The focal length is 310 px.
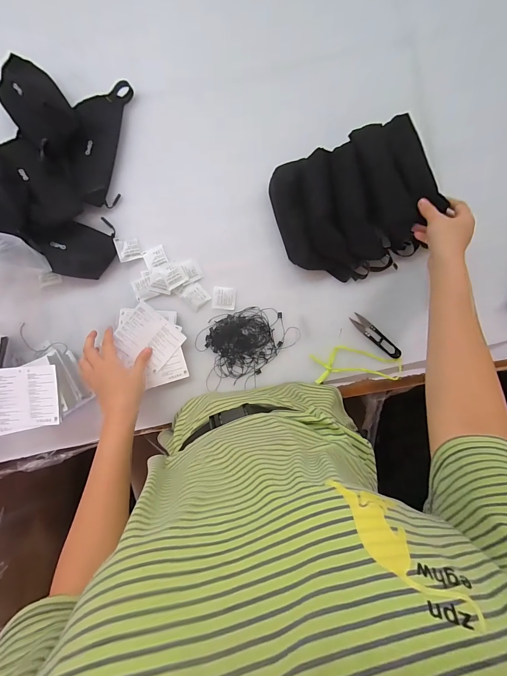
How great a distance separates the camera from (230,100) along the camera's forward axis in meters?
0.581

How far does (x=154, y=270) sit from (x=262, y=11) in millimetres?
480

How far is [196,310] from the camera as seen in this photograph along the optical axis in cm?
56.2

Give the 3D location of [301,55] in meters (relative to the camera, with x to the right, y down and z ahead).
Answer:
(0.084, -0.499, 0.552)

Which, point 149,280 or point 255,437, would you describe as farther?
point 149,280

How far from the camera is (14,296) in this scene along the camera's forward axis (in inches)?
21.77

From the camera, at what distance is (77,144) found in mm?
540

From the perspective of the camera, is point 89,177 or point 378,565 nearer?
point 378,565

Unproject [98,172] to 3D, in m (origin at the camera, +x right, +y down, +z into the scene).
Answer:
(-0.276, -0.296, 0.556)

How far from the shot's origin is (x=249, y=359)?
0.557 meters

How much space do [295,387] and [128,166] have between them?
49.8cm

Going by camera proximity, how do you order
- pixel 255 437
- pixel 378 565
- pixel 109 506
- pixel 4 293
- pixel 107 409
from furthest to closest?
pixel 4 293
pixel 107 409
pixel 109 506
pixel 255 437
pixel 378 565

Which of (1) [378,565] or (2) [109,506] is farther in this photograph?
(2) [109,506]

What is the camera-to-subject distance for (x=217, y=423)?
414mm

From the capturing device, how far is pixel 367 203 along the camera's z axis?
48.6cm

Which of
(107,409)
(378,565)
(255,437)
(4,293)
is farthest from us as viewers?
(4,293)

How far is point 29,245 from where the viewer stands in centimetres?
51.6

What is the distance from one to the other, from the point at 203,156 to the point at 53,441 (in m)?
0.615

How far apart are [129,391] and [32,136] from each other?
46.5 centimetres

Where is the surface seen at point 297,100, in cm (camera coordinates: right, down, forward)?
(8.1, -43.7, 57.3)

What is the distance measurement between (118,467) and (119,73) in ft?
2.177

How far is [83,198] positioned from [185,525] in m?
0.553

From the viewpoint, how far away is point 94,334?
53.3cm
